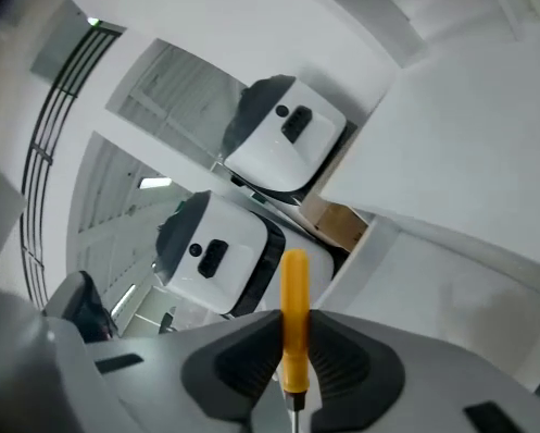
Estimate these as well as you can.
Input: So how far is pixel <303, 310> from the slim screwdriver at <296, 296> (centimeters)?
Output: 1.1
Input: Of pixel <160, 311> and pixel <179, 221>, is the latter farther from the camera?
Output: No.
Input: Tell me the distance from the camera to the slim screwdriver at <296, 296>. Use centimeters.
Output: 9.7
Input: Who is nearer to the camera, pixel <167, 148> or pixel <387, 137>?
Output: pixel <387, 137>
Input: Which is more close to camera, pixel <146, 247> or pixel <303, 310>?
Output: pixel <303, 310>
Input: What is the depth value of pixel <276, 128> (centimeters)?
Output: 59.7
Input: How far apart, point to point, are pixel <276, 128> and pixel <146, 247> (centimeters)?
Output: 513.8
